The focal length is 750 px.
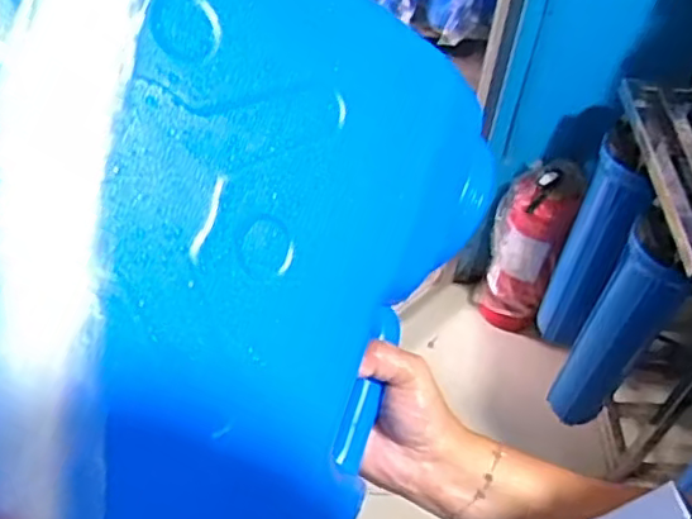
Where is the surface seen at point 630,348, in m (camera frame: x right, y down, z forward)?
(0.497, 0.156, 1.308)

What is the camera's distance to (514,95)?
1658mm

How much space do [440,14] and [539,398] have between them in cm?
115.4

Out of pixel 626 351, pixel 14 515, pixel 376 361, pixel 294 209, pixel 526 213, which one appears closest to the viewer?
pixel 14 515

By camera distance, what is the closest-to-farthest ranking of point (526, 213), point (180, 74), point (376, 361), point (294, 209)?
1. point (180, 74)
2. point (294, 209)
3. point (376, 361)
4. point (526, 213)

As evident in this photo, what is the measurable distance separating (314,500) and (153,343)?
11.5 centimetres

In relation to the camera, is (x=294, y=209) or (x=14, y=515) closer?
(x=14, y=515)

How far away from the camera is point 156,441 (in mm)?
303

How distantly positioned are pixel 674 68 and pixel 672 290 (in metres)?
0.372

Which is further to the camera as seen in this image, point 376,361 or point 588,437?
point 588,437

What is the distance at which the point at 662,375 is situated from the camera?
1.575m

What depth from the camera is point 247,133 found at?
330mm

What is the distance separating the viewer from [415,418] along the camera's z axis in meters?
0.455

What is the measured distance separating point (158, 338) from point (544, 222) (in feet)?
4.210

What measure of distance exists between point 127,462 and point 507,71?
1.419 metres

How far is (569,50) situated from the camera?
1.711 m

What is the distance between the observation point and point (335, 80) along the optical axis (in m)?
0.371

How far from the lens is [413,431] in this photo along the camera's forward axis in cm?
45.5

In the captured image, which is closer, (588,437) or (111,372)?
(111,372)

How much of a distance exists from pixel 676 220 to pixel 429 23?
1.307 m

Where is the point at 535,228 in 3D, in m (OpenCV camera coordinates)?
(0.383, -0.063, 1.508)

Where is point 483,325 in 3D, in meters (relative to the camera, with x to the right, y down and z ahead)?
(0.328, 0.158, 1.777)

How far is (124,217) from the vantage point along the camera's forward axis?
297mm
